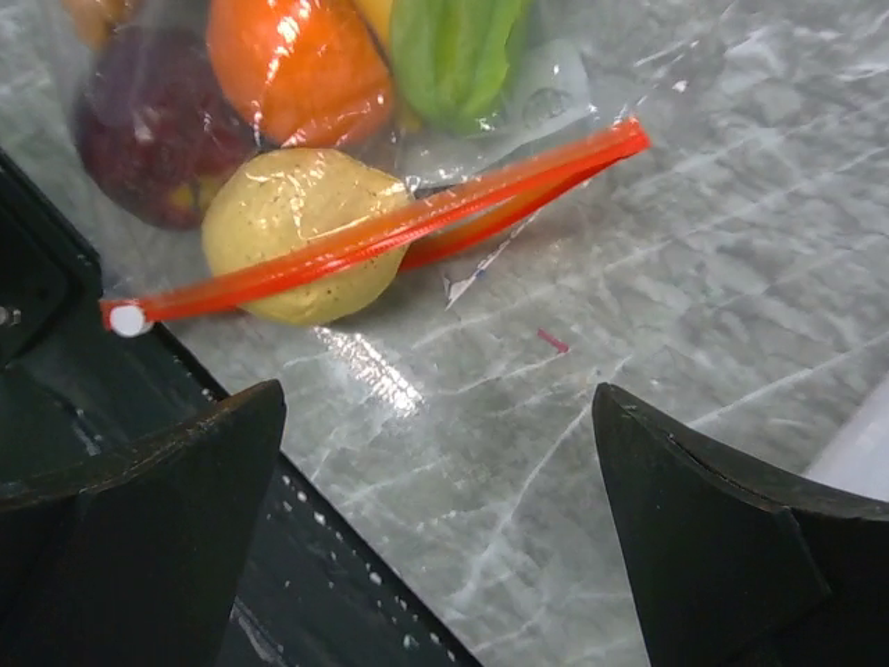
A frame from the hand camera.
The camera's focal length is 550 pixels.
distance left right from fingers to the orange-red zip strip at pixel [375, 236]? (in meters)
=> left 0.025 meters
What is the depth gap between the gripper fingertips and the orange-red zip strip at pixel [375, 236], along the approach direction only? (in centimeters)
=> 7.6 centimeters
